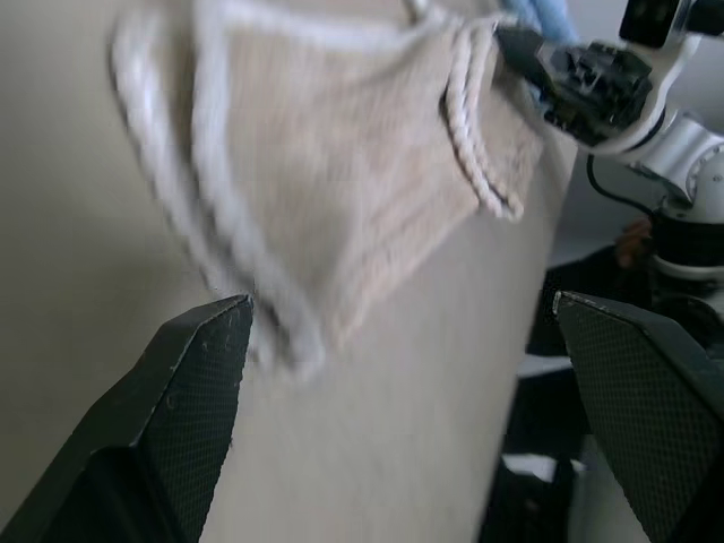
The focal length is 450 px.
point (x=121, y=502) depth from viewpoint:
56 mm.
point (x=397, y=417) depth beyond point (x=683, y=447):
123 mm.
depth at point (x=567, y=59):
282 mm.
